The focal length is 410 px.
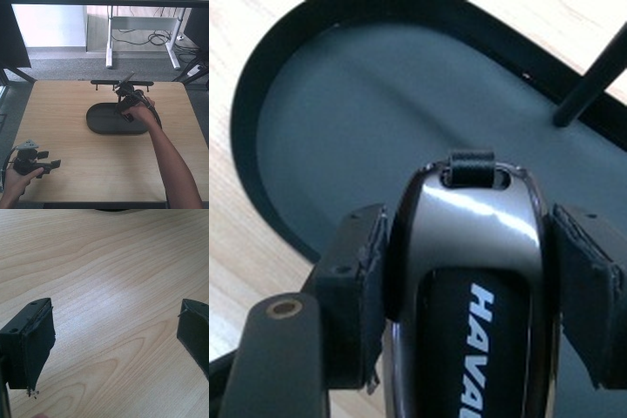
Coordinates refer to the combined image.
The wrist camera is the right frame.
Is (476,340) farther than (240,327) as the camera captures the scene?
No

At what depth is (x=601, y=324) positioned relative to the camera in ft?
0.231

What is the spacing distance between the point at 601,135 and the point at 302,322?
21.5 centimetres

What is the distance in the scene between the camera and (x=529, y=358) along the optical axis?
8.3 centimetres

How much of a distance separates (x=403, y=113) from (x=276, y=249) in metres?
0.104

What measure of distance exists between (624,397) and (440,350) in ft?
0.586

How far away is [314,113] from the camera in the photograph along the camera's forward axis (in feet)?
0.787

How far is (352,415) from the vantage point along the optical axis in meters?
0.216

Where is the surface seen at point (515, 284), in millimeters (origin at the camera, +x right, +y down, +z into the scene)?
(20, 15, 83)

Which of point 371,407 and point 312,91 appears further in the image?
point 312,91

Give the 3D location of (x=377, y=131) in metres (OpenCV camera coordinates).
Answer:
(-0.023, -0.044, 0.237)

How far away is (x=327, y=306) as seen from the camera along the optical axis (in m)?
0.070

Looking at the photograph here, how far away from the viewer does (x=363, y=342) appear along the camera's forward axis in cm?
7.3

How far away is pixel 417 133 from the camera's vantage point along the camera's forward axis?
0.775 ft

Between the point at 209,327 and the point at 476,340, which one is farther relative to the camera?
the point at 209,327

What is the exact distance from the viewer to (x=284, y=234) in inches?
8.65

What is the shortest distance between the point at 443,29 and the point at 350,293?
8.38 inches
